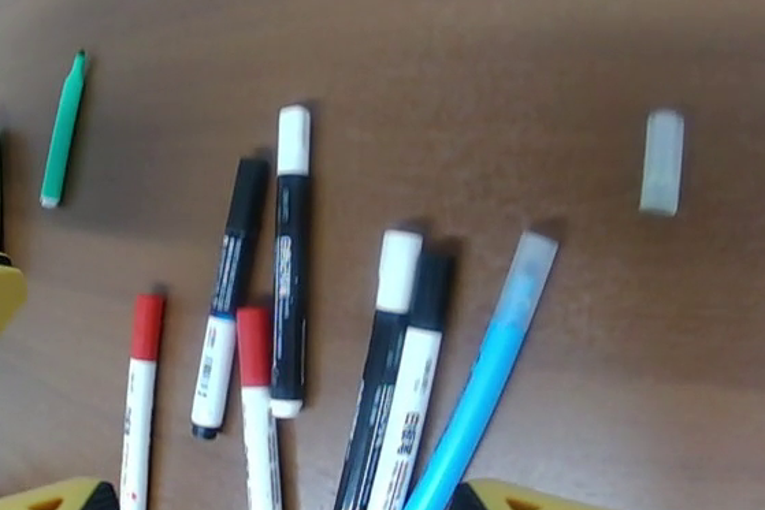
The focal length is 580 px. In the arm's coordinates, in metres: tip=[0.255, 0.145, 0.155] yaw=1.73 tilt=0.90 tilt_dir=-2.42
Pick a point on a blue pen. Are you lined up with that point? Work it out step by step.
Blue pen: at (483, 384)
Going straight down, the gripper lands at: (510, 409)
Offset right in the picture ≈ -0.007 m
Offset up in the picture ≈ 0.011 m
Picture right, in the arm's axes = (cos(yaw), sin(yaw)) = (cos(1.73), sin(1.73)) = (-0.159, 0.987)
Picture up, in the arm's axes = (-sin(yaw), cos(yaw)) = (-0.987, -0.159)
Move = offset right · picture right + offset up · picture up = -0.007 · (-0.159, 0.987) + 0.011 · (-0.987, -0.159) = (-0.010, -0.009) m
New position = tip + move = (0.255, 0.145) + (-0.010, -0.009) = (0.245, 0.136) m
Length of the move = √((-0.010)² + (-0.009)²) = 0.013 m
Lined up (within 0.02 m)? 0.013 < 0.02, so yes
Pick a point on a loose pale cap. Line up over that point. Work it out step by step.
Loose pale cap: at (661, 162)
Going straight down, the gripper lands at: (510, 409)
Offset right in the picture ≈ 0.071 m
Offset up in the picture ≈ 0.086 m
Picture right, in the arm's axes = (cos(yaw), sin(yaw)) = (cos(1.73), sin(1.73)) = (-0.159, 0.987)
Picture up, in the arm's axes = (-sin(yaw), cos(yaw)) = (-0.987, -0.159)
Move = offset right · picture right + offset up · picture up = 0.071 · (-0.159, 0.987) + 0.086 · (-0.987, -0.159) = (-0.096, 0.056) m
New position = tip + move = (0.255, 0.145) + (-0.096, 0.056) = (0.159, 0.201) m
Length of the move = √((-0.096)² + 0.056²) = 0.111 m
Lined up before moving (within 0.02 m)? 0.111 ≥ 0.02, so no
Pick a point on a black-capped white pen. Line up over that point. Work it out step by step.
Black-capped white pen: at (415, 398)
Going straight down, the gripper lands at: (510, 409)
Offset right in the picture ≈ -0.037 m
Offset up in the picture ≈ 0.006 m
Picture right, in the arm's axes = (cos(yaw), sin(yaw)) = (cos(1.73), sin(1.73)) = (-0.159, 0.987)
Picture up, in the arm's axes = (-sin(yaw), cos(yaw)) = (-0.987, -0.159)
Move = offset right · picture right + offset up · picture up = -0.037 · (-0.159, 0.987) + 0.006 · (-0.987, -0.159) = (0.000, -0.037) m
New position = tip + move = (0.255, 0.145) + (0.000, -0.037) = (0.255, 0.108) m
Length of the move = √(0.000² + (-0.037)²) = 0.037 m
Lined up before moving (within 0.02 m)? 0.037 ≥ 0.02, so no
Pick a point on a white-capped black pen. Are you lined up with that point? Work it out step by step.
White-capped black pen: at (381, 371)
Going straight down, the gripper lands at: (510, 409)
Offset right in the picture ≈ -0.052 m
Offset up in the picture ≈ 0.017 m
Picture right, in the arm's axes = (cos(yaw), sin(yaw)) = (cos(1.73), sin(1.73)) = (-0.159, 0.987)
Picture up, in the arm's axes = (-sin(yaw), cos(yaw)) = (-0.987, -0.159)
Move = offset right · picture right + offset up · picture up = -0.052 · (-0.159, 0.987) + 0.017 · (-0.987, -0.159) = (-0.009, -0.054) m
New position = tip + move = (0.255, 0.145) + (-0.009, -0.054) = (0.246, 0.091) m
Length of the move = √((-0.009)² + (-0.054)²) = 0.055 m
Lined up (within 0.02 m)? 0.055 ≥ 0.02, so no
